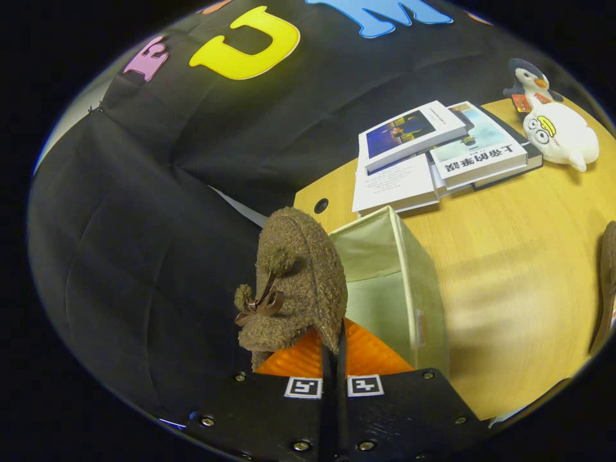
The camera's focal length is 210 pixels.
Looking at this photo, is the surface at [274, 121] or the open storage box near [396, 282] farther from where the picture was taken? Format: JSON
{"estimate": "surface at [274, 121]"}
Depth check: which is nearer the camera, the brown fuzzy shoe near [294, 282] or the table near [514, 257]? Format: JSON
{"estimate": "brown fuzzy shoe"}
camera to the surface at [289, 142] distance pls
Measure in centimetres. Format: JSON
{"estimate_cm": 66.8}
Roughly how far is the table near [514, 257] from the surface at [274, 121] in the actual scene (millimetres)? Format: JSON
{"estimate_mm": 735}
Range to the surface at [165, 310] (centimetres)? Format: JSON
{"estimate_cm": 56.1}
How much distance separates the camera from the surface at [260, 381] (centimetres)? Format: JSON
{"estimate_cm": 6.2}
